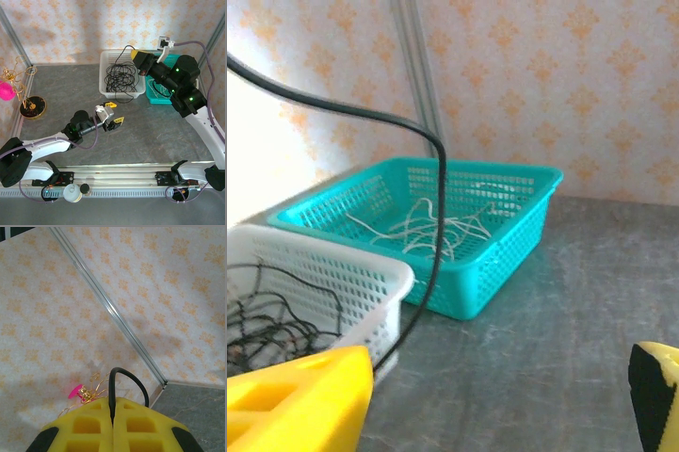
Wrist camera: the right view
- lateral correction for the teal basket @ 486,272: 1.1 cm to the left
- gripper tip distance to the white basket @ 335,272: 36.4 cm
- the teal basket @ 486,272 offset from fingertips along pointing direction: 27.6 cm
